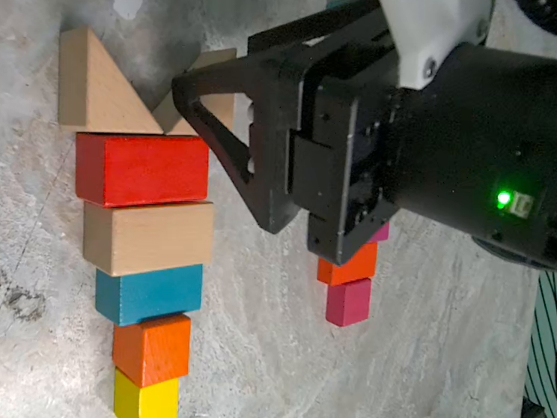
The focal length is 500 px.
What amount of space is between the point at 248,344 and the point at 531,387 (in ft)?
1.843

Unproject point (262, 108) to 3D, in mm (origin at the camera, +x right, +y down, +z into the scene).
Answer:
(-8, -38, 209)

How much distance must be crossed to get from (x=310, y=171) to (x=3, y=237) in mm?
135

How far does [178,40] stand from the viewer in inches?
10.17

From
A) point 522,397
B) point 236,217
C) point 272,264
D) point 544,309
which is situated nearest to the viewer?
point 236,217

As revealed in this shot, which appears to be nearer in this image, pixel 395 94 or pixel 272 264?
pixel 395 94

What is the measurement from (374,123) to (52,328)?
6.62 inches

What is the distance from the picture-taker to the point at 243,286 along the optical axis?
32.1 centimetres

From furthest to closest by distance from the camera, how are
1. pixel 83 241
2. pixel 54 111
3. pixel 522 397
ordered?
pixel 522 397
pixel 83 241
pixel 54 111

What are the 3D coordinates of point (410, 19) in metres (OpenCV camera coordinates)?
(0.041, -0.059, 0.180)

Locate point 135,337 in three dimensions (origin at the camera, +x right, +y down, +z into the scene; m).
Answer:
(-0.071, 0.060, 0.241)

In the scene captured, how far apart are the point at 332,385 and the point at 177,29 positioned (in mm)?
275

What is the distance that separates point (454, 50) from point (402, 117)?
0.091 feet

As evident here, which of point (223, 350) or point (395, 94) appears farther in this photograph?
point (223, 350)

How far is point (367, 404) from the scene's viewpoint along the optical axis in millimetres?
446

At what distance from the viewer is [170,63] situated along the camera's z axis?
25.7 centimetres

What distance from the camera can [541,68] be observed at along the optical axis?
0.185 m

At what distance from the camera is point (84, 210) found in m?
0.233

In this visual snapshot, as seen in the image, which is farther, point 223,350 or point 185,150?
point 223,350

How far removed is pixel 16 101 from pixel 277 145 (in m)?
0.114

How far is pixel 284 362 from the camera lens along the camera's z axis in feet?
1.182

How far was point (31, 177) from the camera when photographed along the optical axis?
0.690ft

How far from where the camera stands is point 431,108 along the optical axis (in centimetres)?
19.1
